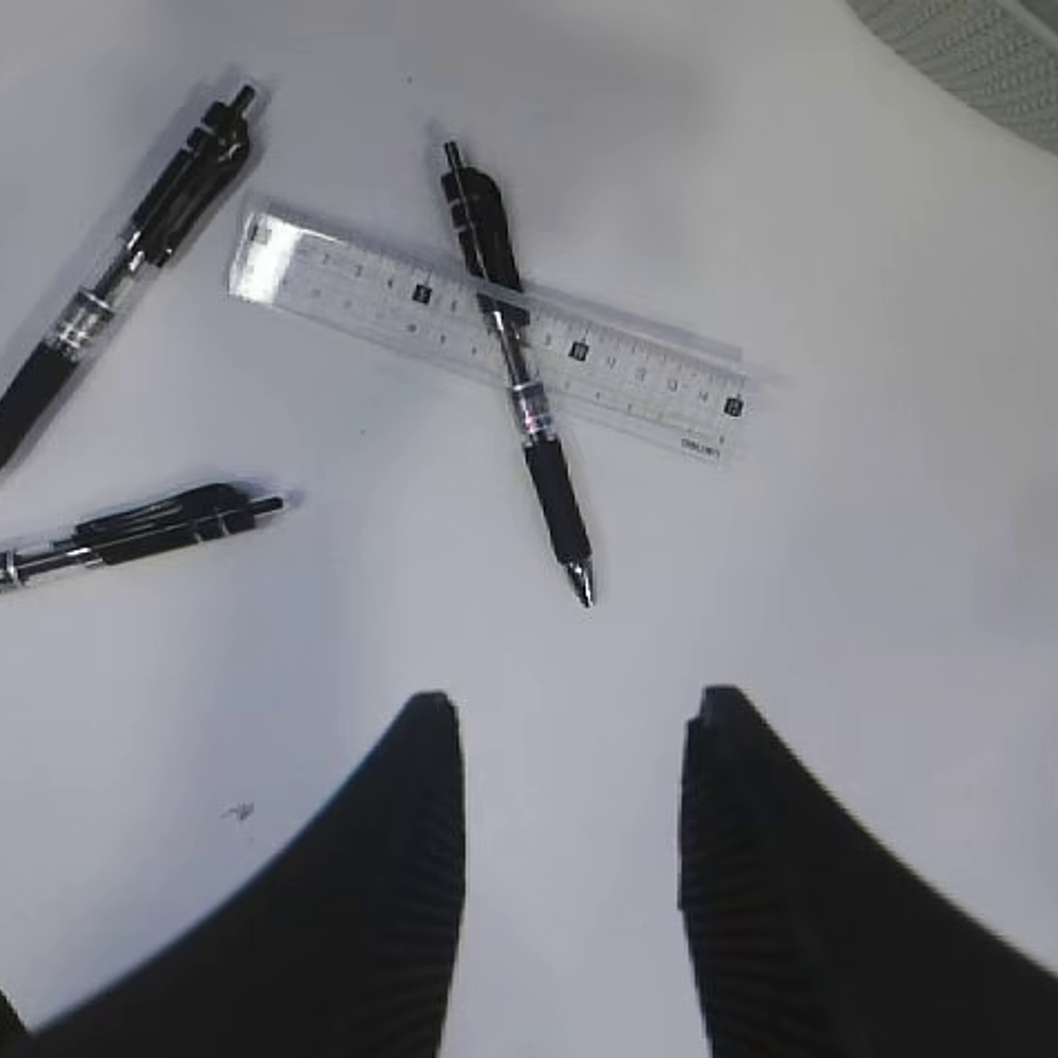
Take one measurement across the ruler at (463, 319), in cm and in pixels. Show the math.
Real size ≈ 16.0 cm
Endpoints: (239, 245), (747, 414)
Apparent size = √((747 − 239)² + (414 − 245)²) = 535 px
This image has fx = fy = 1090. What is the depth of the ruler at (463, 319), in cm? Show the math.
Depth = focal length × real size / apparent size = 1090 × 16.0 / 535 = 32.6 cm
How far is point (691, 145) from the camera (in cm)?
34.3
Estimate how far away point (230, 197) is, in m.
0.325
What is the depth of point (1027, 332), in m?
0.363
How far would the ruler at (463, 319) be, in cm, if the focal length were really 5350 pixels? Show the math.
Depth = focal length × real size / apparent size = 5350 × 16.0 / 535 = 160.0 cm
